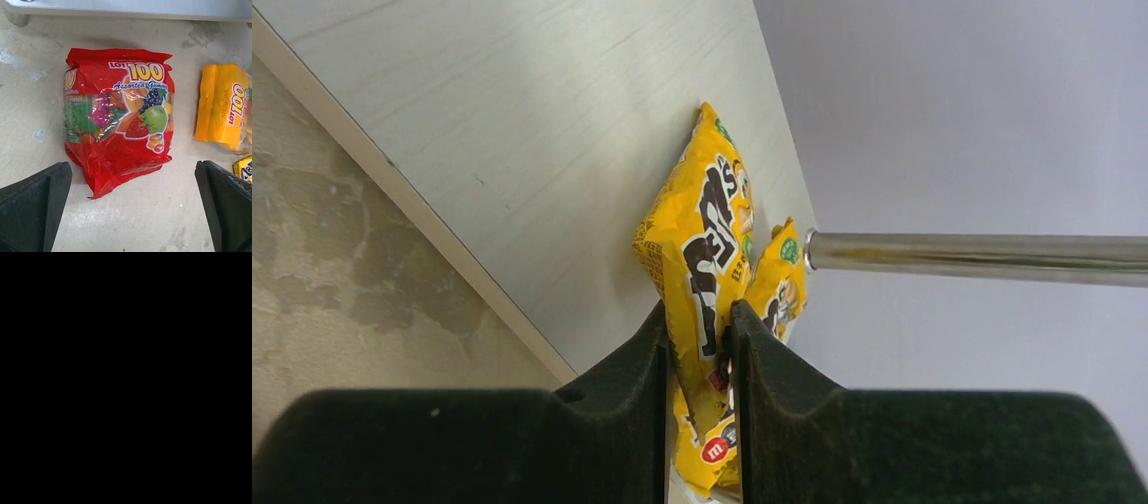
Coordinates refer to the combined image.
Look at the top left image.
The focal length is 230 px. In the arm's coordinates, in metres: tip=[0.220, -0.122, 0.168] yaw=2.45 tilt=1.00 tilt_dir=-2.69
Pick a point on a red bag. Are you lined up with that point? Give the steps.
Red bag: at (117, 118)
Where the gripper would land if lowered vertically: (83, 155)
Error right in the picture ≈ 0.028 m
Error up in the picture ≈ 0.038 m
Picture right, in the arm's axes = (cos(yaw), sin(yaw)) = (cos(2.45), sin(2.45)) = (-0.770, 0.638)
Picture up, in the arm's axes = (-sin(yaw), cos(yaw)) = (-0.638, -0.770)
Move = error right · picture right + error up · picture up = 0.028 · (-0.770, 0.638) + 0.038 · (-0.638, -0.770) = (-0.046, -0.011) m
New position = tip + move = (0.220, -0.122) + (-0.046, -0.011) = (0.174, -0.133) m
Length of the move = √((-0.046)² + (-0.011)²) = 0.047 m
Lined up (within 0.02 m)? 0.047 ≥ 0.02, so no
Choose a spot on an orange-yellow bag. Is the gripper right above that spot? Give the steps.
Orange-yellow bag: at (230, 107)
Where the gripper would land if lowered vertically: (83, 155)
Error right in the picture ≈ 0.225 m
Error up in the picture ≈ 0.065 m
Picture right, in the arm's axes = (cos(yaw), sin(yaw)) = (cos(2.45), sin(2.45)) = (-0.770, 0.638)
Picture up, in the arm's axes = (-sin(yaw), cos(yaw)) = (-0.638, -0.770)
Move = error right · picture right + error up · picture up = 0.225 · (-0.770, 0.638) + 0.065 · (-0.638, -0.770) = (-0.215, 0.093) m
New position = tip + move = (0.220, -0.122) + (-0.215, 0.093) = (0.005, -0.029) m
Length of the move = √((-0.215)² + 0.093²) = 0.234 m
Lined up (within 0.02 m)? 0.234 ≥ 0.02, so no
